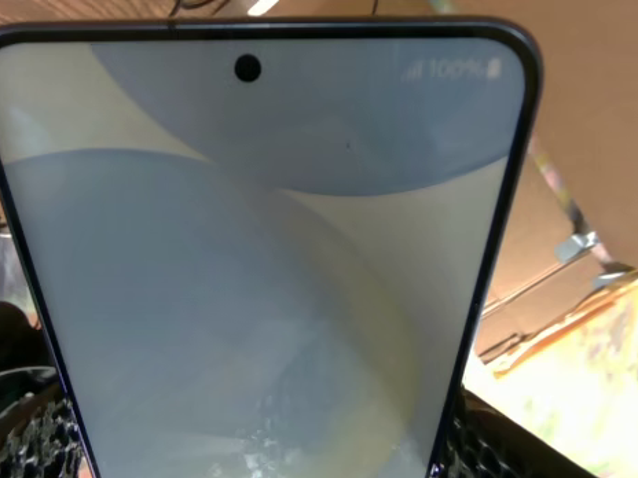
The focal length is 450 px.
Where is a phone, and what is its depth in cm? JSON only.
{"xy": [255, 169], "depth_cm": 6.3}
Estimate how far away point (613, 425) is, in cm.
104.2
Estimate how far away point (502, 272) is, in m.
0.981
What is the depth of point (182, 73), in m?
0.057
